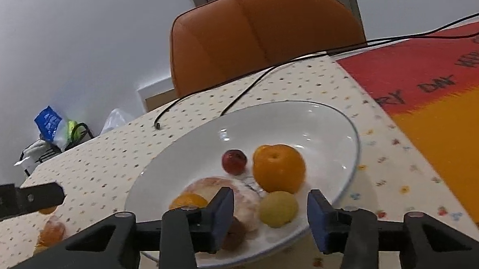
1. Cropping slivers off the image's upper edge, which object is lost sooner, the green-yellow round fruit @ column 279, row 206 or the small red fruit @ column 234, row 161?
The small red fruit.
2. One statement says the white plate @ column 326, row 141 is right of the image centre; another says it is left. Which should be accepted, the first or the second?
The first.
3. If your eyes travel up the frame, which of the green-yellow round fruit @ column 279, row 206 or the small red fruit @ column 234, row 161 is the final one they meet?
The small red fruit.
